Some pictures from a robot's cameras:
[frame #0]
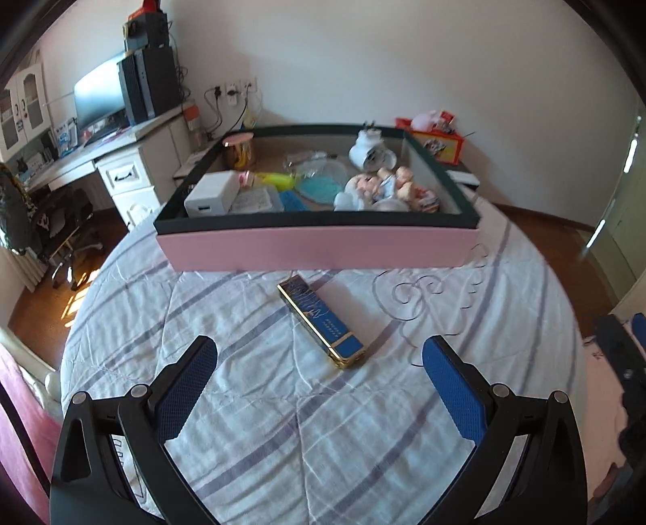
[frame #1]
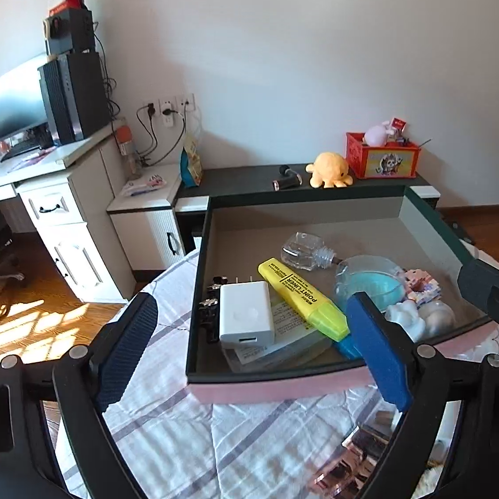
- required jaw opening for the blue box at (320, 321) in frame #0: 2.1 centimeters.
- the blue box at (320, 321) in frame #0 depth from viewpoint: 16.2 centimeters.
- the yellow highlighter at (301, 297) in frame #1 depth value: 20.9 centimeters.
